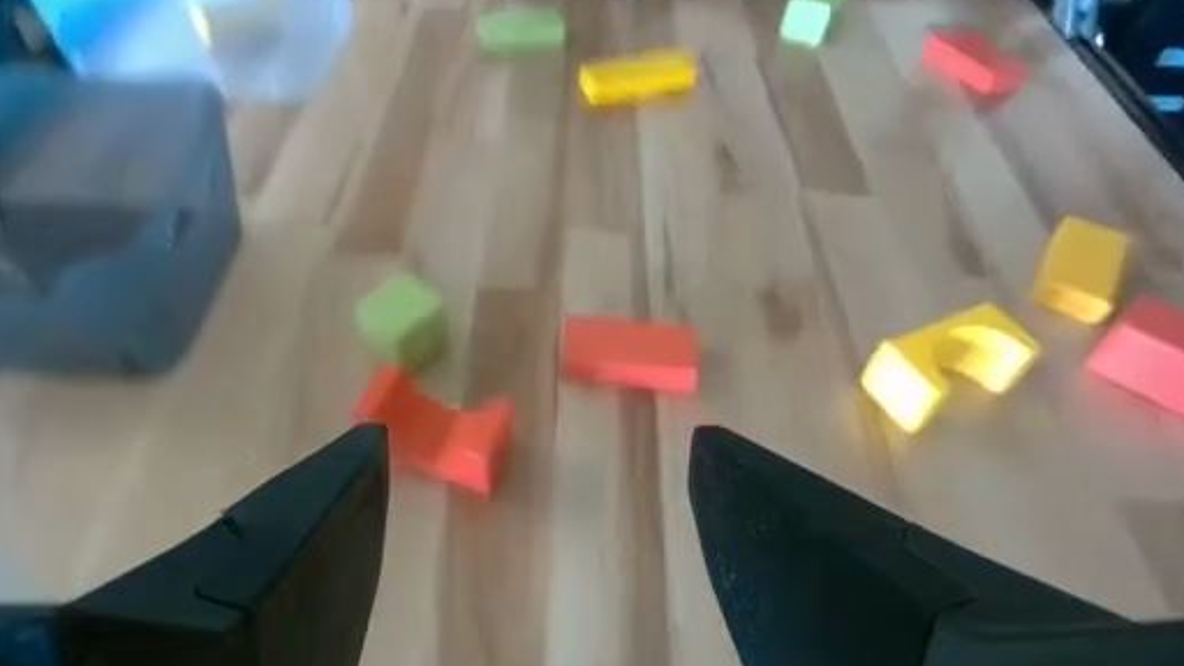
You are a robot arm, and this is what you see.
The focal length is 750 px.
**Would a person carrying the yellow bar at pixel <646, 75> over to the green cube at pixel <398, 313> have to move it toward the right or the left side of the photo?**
Left

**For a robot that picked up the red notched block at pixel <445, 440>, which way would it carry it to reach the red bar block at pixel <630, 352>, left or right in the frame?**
Right

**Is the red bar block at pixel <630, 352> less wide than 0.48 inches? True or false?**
False

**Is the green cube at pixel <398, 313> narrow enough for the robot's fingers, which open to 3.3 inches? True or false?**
True

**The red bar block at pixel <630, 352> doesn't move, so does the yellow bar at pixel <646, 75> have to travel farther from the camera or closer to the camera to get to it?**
Closer

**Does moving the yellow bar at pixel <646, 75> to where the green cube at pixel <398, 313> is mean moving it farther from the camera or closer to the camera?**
Closer

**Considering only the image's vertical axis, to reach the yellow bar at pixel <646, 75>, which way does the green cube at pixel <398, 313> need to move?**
Up

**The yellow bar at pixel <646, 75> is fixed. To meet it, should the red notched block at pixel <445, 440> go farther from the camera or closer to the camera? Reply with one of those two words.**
Farther

